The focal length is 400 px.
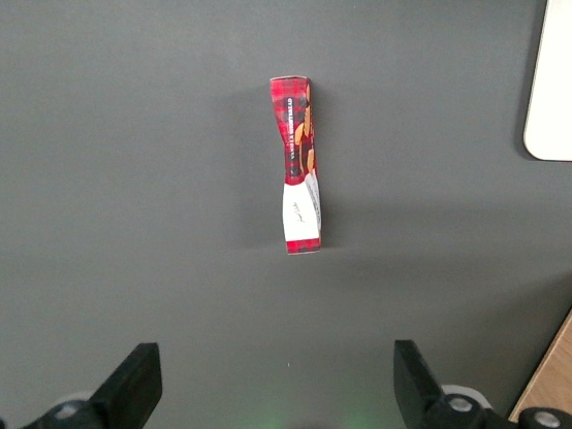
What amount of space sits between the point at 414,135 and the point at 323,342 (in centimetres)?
35.2

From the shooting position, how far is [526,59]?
0.512 meters

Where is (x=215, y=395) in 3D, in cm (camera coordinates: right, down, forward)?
(-12.0, 30.9, 68.5)

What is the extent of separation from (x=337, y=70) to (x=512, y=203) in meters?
0.316

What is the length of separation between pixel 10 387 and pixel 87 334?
0.590 ft

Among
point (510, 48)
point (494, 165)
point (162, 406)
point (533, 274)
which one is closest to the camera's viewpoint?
point (510, 48)

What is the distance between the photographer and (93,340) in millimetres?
667

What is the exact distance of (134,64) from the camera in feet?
1.786

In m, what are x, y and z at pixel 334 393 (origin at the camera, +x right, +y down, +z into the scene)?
(0.082, 0.303, 0.671)

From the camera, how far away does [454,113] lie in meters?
0.536

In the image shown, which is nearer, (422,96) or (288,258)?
(422,96)

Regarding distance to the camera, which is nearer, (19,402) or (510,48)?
(510,48)

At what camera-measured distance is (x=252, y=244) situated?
1.987 ft

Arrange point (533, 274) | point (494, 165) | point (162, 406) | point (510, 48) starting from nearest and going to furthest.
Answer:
point (510, 48)
point (494, 165)
point (533, 274)
point (162, 406)

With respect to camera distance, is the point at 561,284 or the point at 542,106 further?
the point at 561,284

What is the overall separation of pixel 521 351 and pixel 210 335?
507 mm

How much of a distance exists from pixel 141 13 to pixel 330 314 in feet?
1.648

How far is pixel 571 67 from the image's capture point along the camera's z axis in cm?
50.7

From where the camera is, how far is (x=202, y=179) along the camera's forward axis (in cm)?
58.2

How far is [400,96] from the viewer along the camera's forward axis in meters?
0.535

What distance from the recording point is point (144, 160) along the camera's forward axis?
1.902 ft

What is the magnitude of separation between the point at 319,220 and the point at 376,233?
108mm

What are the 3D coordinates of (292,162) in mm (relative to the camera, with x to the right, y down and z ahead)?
(8, -61, 472)
